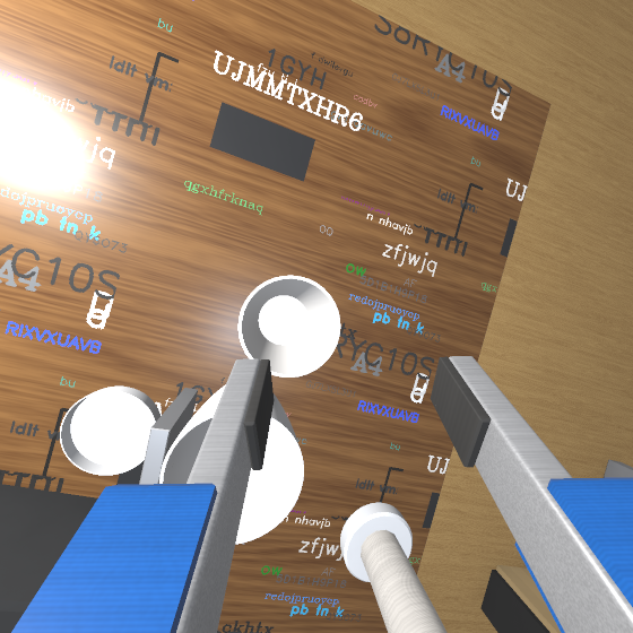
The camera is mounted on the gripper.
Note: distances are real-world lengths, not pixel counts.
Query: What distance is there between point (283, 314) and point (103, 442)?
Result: 230 mm
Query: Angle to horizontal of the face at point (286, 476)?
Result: 86 degrees
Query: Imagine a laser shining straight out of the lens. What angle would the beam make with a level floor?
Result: 79 degrees
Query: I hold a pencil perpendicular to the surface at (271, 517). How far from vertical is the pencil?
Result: 87 degrees
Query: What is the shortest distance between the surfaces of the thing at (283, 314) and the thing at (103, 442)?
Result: 129 mm
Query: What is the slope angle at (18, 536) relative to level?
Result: 90 degrees
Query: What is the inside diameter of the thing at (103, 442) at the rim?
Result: 85 mm
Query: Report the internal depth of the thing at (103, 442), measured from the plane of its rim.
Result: 14 mm
